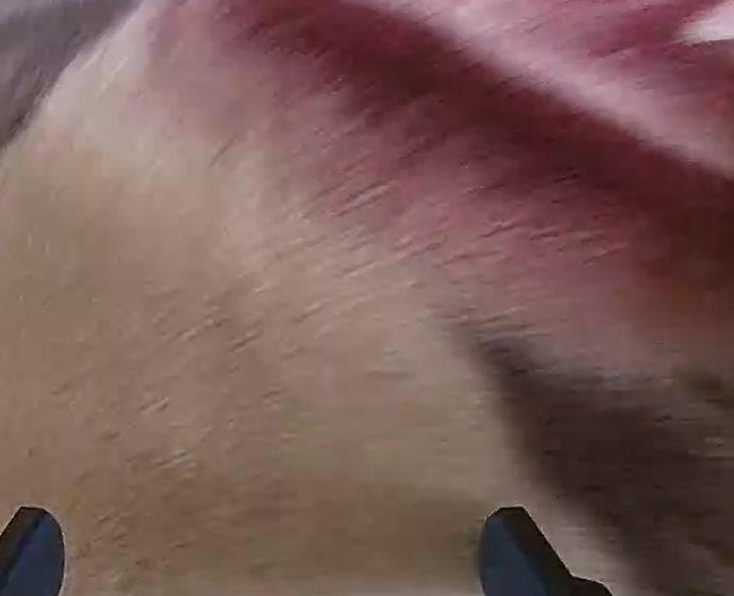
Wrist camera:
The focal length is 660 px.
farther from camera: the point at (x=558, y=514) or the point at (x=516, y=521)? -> point at (x=558, y=514)
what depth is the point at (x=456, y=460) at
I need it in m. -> 0.161
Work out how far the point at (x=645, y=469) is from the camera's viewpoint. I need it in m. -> 0.155
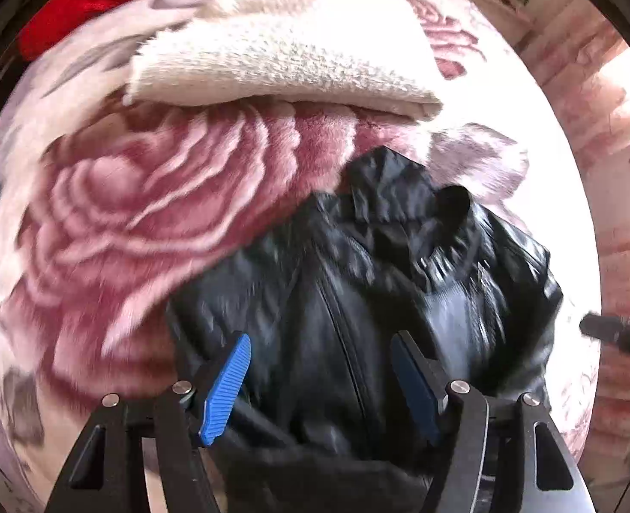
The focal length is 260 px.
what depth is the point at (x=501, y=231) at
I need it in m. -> 0.220
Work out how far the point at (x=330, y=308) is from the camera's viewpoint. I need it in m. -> 0.194
